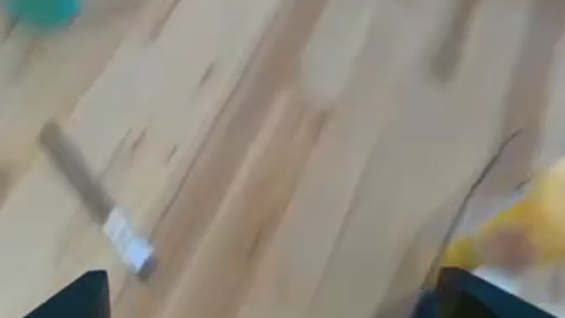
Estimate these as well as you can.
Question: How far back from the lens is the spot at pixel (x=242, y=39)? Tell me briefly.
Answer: About 18.8 inches from the camera.

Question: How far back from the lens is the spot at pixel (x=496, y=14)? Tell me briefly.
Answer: About 23.0 inches from the camera.

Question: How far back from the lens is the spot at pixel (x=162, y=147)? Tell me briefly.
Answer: About 16.0 inches from the camera.

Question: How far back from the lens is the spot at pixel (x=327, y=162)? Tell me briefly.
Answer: About 17.5 inches from the camera.

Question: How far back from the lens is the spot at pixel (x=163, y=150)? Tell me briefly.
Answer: About 16.0 inches from the camera.

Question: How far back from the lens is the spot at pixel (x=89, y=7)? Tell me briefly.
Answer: About 17.7 inches from the camera.

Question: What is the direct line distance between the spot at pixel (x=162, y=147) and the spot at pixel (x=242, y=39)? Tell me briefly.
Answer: Close to 5.1 inches.

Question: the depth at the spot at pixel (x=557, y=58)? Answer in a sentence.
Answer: The depth is 22.8 inches.

